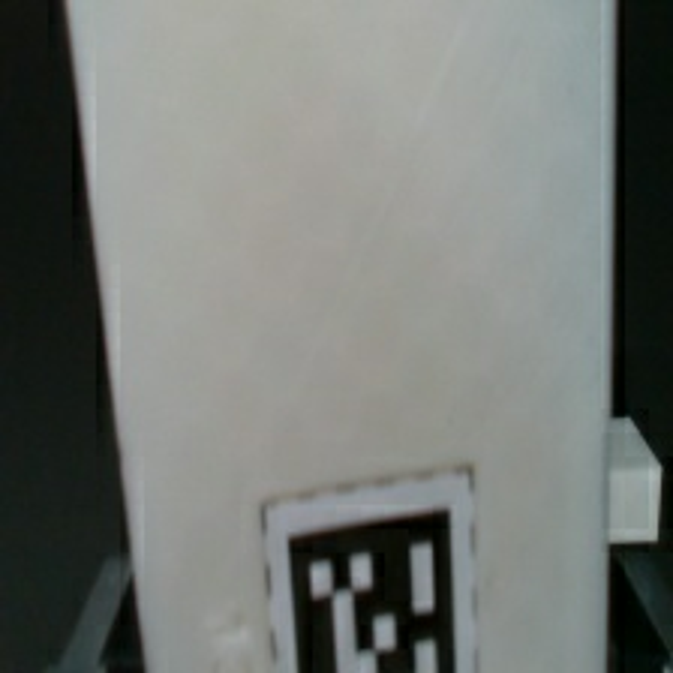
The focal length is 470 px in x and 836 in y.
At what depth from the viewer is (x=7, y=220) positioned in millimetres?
212

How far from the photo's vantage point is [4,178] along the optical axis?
0.209 meters
